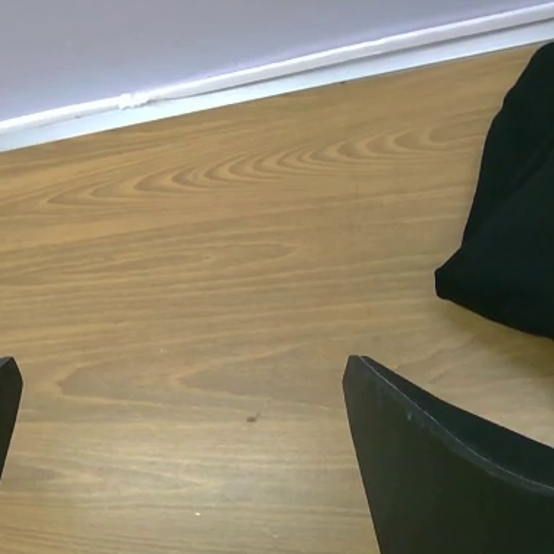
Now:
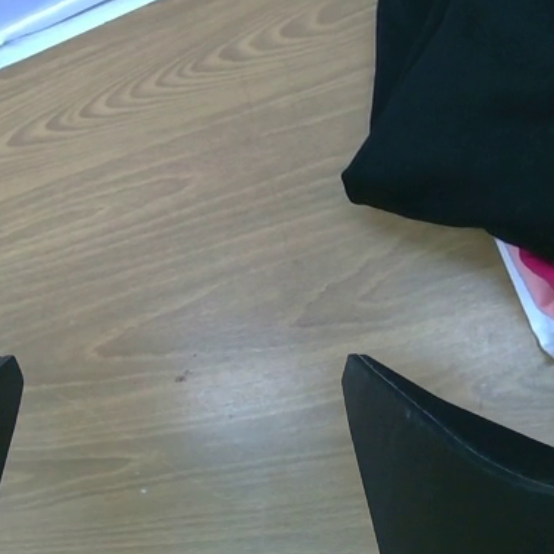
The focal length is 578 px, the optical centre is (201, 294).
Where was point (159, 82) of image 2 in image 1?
[279, 162]
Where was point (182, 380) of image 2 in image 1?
[252, 421]
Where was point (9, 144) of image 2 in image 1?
[136, 187]
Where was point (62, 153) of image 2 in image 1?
[182, 204]
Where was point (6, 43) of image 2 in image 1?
[149, 102]
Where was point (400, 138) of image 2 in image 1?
[492, 251]
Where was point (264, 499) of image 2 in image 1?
[308, 543]
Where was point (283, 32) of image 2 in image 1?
[397, 142]
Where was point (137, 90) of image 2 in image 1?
[259, 164]
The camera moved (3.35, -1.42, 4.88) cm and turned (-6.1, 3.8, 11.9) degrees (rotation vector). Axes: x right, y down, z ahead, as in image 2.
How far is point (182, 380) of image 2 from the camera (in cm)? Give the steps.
Same point in image 1: (252, 421)
Lens distortion: small
With the camera's turn undone = (252, 421) rotated by (6.1, -3.8, -11.9) degrees = (231, 349)
Disparity in x = 231 - 182 = 49 px
Pixels from centre = 231 - 201 = 30 px
Depth = (focal length * move right - pixels from centre * move ahead) / disparity = (578 * 3.35 - 30 * 4.88) / 49 = (1936.3 - 146.4) / 49 = 1789.9 / 49 = 36.5 cm
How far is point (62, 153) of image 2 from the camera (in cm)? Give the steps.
Same point in image 1: (182, 204)
Lens distortion: small
With the camera's turn undone = (182, 204) rotated by (6.1, -3.8, -11.9) degrees = (118, 150)
Disparity in x = 118 - 62 = 56 px
Pixels from centre = 118 - 201 = -83 px
Depth = (focal length * move right - pixels from centre * move ahead) / disparity = (578 * 3.35 - (-83) * 4.88) / 56 = (1936.3 - (-405.04)) / 56 = 2341.34 / 56 = 41.8 cm
